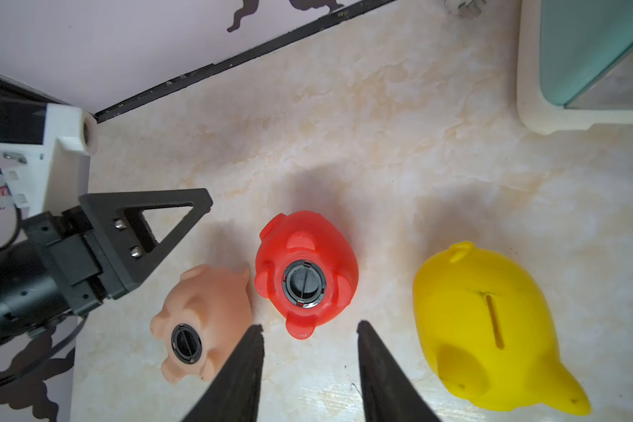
Question: To get the peach-pink piggy bank at (202, 323) closer to the gripper, should someone slide it left or right in the camera image?
Answer: right

Question: Would a small move of the gripper to the camera's left take it farther from the peach-pink piggy bank at (202, 323)?
Answer: no

Question: Is the strip of image to the left of the yellow piggy bank at (485, 327) wider than the strip to its right?
Answer: yes

Question: Which direction, right or left, would you tug the yellow piggy bank at (485, 327) to get it farther from the middle of the image?
Answer: right

